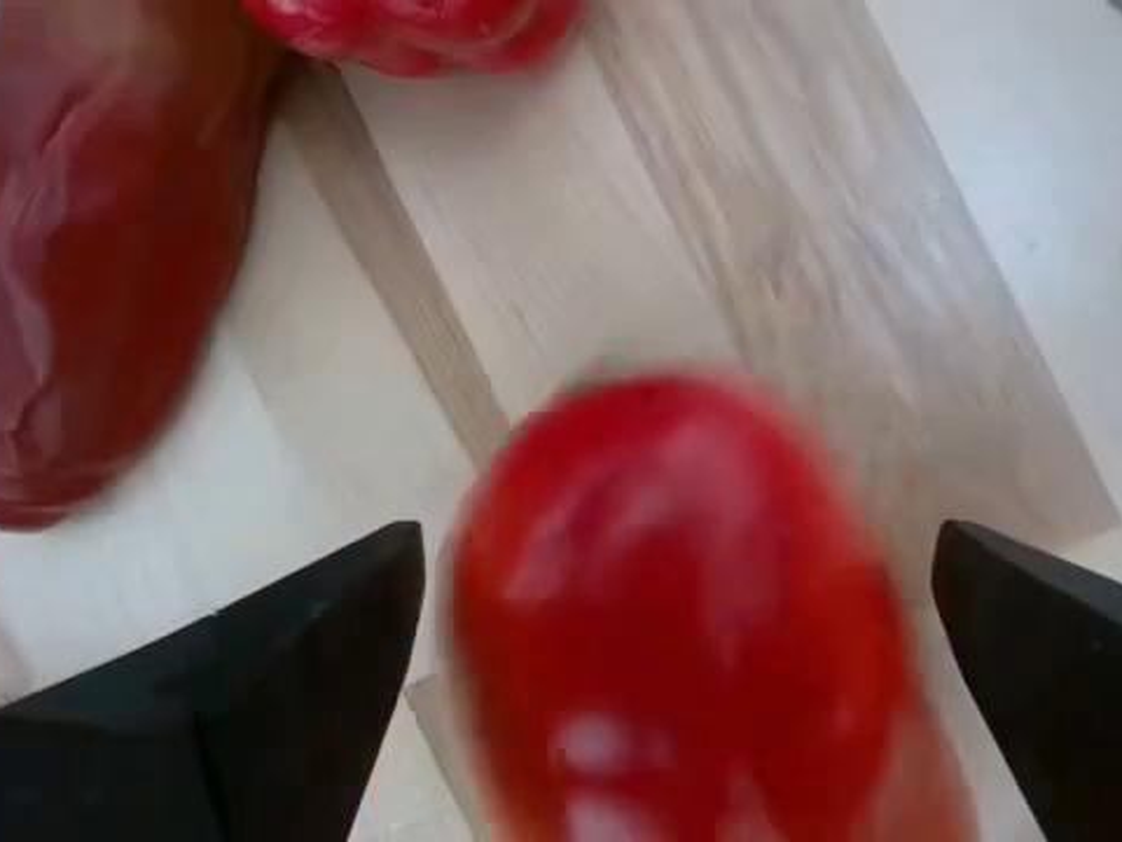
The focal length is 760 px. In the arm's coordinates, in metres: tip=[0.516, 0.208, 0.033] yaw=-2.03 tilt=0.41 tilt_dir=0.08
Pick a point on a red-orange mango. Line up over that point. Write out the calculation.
Red-orange mango: at (672, 613)
Going straight down, the gripper lands at: (678, 553)
Gap right in the picture ≈ 0.000 m
Gap up in the picture ≈ -0.007 m
Picture right, in the arm's axes = (cos(yaw), sin(yaw)) = (cos(-2.03), sin(-2.03)) = (-0.443, -0.896)
Picture up, in the arm's axes = (-sin(yaw), cos(yaw)) = (0.896, -0.443)
Move = gap right × picture right + gap up × picture up = 0.000 × (-0.443, -0.896) + (-0.007) × (0.896, -0.443) = (-0.006, 0.003) m
New position = tip + move = (0.516, 0.208) + (-0.006, 0.003) = (0.510, 0.211) m
Length of the move = √((-0.006)² + 0.003²) = 0.007 m
Lined up before the move (within 0.02 m)? 0.007 < 0.02, so yes
